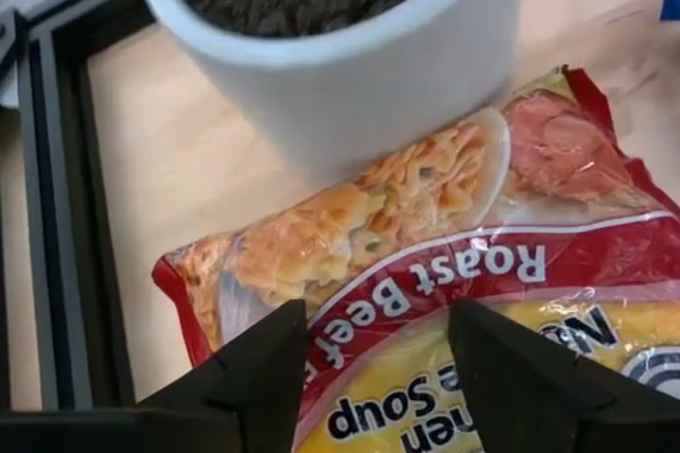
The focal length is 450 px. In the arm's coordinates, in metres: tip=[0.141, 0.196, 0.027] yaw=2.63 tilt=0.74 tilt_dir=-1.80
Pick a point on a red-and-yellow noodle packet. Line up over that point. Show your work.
Red-and-yellow noodle packet: at (508, 216)
Going straight down, the gripper lands at: (379, 320)
Gap right in the image ~ 0.032 m
Gap up in the image ~ 0.021 m
Image right, in the arm's axes = (cos(yaw), sin(yaw)) = (cos(2.63), sin(2.63)) = (-0.872, 0.490)
Image up, in the arm's axes = (-sin(yaw), cos(yaw)) = (-0.490, -0.872)
Move = gap right * image right + gap up * image up = 0.032 * (-0.872, 0.490) + 0.021 * (-0.490, -0.872) = (-0.038, -0.003) m
Target = tip + move = (0.141, 0.196) + (-0.038, -0.003) = (0.103, 0.193) m
Distance to move = sqrt((-0.038)**2 + (-0.003)**2) = 0.038 m
Lined up before the move (within 0.02 m)? 0.038 >= 0.02, so no
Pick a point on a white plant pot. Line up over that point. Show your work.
White plant pot: at (414, 65)
Going straight down, the gripper lands at: (379, 320)
Gap right in the image ~ 0.015 m
Gap up in the image ~ 0.051 m
Image right, in the arm's axes = (cos(yaw), sin(yaw)) = (cos(2.63), sin(2.63)) = (-0.872, 0.490)
Image up, in the arm's axes = (-sin(yaw), cos(yaw)) = (-0.490, -0.872)
Move = gap right * image right + gap up * image up = 0.015 * (-0.872, 0.490) + 0.051 * (-0.490, -0.872) = (-0.038, -0.037) m
Target = tip + move = (0.141, 0.196) + (-0.038, -0.037) = (0.103, 0.159) m
Distance to move = sqrt((-0.038)**2 + (-0.037)**2) = 0.053 m
Lined up before the move (within 0.02 m)? 0.053 >= 0.02, so no
